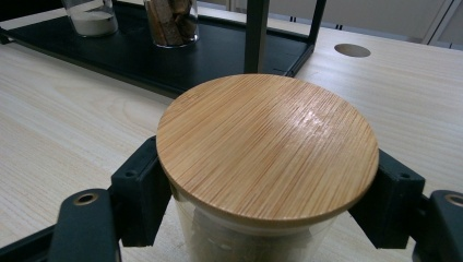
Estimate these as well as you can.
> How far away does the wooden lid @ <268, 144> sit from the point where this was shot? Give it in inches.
2.4
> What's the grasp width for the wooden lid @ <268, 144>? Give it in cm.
5.4
